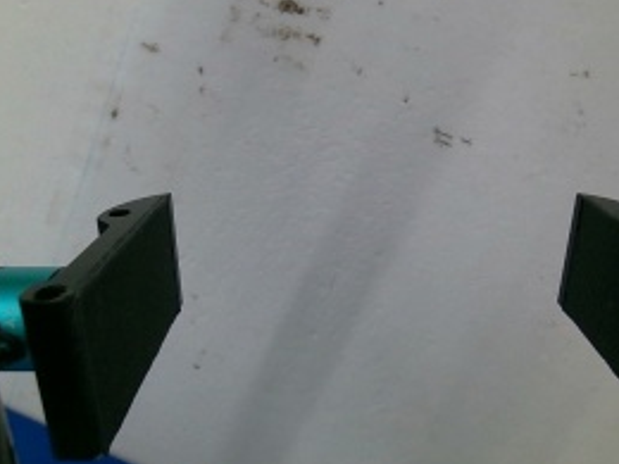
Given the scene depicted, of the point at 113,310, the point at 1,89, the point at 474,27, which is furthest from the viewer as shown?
the point at 1,89

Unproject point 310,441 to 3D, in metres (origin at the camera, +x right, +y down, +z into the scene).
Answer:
(0.001, 0.090, 0.226)

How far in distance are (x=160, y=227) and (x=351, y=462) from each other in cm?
16.4

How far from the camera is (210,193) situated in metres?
0.214

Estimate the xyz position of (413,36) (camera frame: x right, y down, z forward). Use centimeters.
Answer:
(4.0, -7.6, 19.7)

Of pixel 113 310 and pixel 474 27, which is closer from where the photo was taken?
pixel 113 310

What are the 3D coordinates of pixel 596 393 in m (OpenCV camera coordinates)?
(0.118, 0.066, 0.209)

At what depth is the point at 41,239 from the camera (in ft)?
0.741

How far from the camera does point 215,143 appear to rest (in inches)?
8.31

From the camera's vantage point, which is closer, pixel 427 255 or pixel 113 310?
pixel 113 310

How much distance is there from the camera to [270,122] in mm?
207

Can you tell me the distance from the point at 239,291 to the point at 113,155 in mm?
77

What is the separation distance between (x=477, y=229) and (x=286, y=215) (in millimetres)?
77

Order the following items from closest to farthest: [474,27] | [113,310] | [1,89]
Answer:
[113,310] < [474,27] < [1,89]

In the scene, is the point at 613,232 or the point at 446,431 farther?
the point at 446,431

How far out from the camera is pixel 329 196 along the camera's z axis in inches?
8.23

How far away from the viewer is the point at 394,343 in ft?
0.705

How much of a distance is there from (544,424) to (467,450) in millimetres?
33

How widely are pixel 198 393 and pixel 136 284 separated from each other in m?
0.152

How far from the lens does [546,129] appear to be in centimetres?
19.7

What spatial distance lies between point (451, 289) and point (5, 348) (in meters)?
0.167

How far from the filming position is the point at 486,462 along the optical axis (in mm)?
218

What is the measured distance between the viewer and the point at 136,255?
0.298 ft
